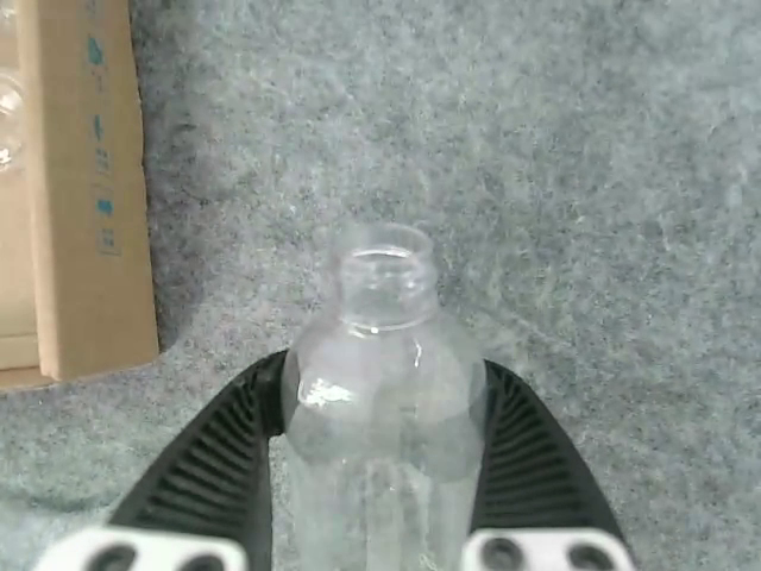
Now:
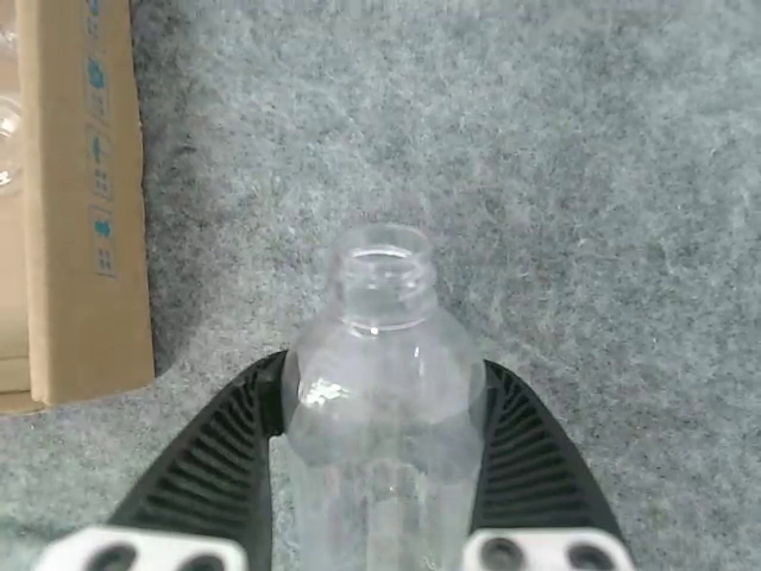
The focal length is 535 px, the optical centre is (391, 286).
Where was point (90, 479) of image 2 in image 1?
[98, 453]
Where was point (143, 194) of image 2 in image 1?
[144, 172]
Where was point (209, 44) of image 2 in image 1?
[207, 20]
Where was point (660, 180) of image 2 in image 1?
[659, 157]
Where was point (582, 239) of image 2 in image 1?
[580, 216]
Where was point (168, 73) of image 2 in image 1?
[166, 49]
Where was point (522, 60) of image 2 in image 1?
[523, 35]
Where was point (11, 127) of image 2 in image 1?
[10, 105]
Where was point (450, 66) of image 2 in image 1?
[449, 41]
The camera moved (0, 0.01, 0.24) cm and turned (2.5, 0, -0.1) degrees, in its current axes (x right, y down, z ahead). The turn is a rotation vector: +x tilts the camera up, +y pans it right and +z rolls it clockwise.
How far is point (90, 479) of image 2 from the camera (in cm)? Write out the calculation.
Match in image 1: (98, 453)
Lens distortion: small
With the camera's turn undone = (98, 453) rotated by (-2.5, 0, 0.1) degrees = (93, 478)
Parallax in x = 93 - 90 = 3 px, too small to triangulate
Estimated depth ≈ 18.5 cm
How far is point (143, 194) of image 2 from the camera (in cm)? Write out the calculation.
Match in image 1: (144, 172)
Lens distortion: small
With the camera's turn undone = (144, 172) rotated by (-2.5, 0, 0.1) degrees = (146, 196)
Parallax in x = 146 - 143 = 3 px, too small to triangulate
Estimated depth ≈ 19.4 cm
